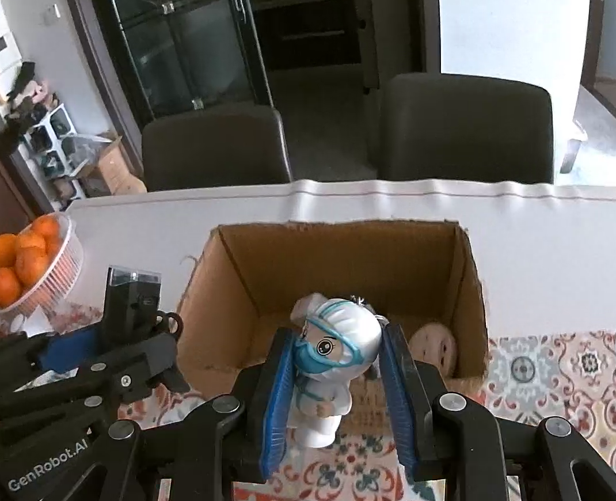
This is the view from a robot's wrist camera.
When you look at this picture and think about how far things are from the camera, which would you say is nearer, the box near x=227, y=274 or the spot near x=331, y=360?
The spot near x=331, y=360
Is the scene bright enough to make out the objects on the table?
Yes, the table is well lit and the objects on it are easy to make out.
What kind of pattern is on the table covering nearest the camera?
Ornate floral, tile-like designs
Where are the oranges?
The oranges are in a basket on the left side of the table.
